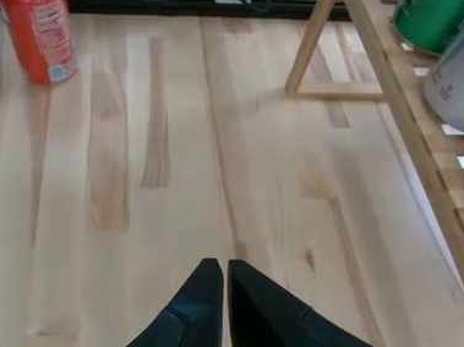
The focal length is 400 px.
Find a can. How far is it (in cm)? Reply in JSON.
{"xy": [34, 14], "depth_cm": 37.7}
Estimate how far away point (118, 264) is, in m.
0.362
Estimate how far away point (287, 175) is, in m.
0.429
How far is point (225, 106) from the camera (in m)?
0.470
